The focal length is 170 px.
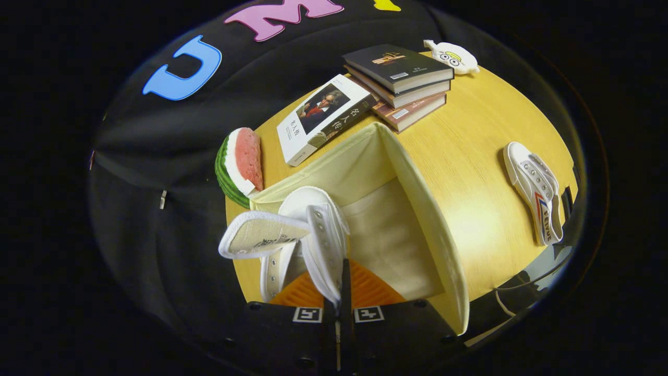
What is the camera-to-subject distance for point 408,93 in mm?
252

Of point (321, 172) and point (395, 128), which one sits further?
point (395, 128)

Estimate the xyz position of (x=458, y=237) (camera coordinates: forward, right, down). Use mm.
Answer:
(232, 205, 84)

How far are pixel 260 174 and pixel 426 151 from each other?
43.9 cm

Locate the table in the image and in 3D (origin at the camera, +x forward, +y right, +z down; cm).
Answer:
(469,156), at (25.5, 25.6, -8.4)

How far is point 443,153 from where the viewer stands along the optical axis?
0.28 metres

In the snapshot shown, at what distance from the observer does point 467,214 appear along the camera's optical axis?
23.6 cm

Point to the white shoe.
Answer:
(297, 235)

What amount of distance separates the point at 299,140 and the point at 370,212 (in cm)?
24.9

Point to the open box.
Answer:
(417,209)

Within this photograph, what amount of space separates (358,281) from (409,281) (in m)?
0.23

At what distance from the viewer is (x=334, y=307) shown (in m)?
0.07

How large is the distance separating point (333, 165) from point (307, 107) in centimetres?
30.2

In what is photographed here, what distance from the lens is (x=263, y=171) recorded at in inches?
19.69

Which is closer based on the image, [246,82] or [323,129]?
[323,129]

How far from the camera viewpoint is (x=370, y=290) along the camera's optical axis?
8.8 cm

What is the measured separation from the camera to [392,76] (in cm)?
22.9

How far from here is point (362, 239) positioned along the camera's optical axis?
1.037 ft

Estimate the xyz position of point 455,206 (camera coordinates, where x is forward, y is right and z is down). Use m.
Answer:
(0.250, 0.203, 0.024)

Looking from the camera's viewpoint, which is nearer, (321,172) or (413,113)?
(321,172)
